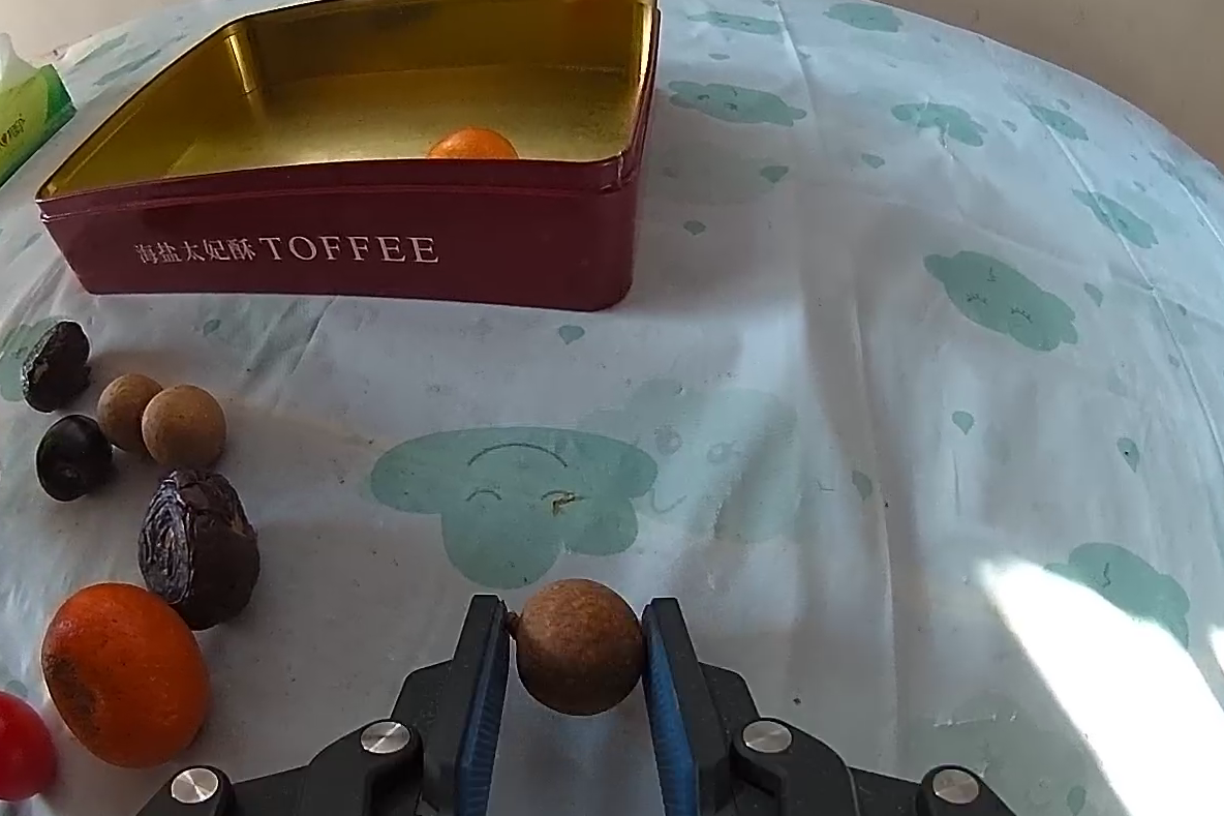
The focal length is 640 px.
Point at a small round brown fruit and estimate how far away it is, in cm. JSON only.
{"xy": [578, 636], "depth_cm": 10.7}
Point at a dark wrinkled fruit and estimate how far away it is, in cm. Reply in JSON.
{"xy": [200, 552], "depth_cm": 11.8}
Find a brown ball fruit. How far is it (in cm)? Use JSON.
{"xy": [130, 393], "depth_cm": 15.0}
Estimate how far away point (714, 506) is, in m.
0.151
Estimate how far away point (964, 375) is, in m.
0.174
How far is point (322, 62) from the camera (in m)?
0.286
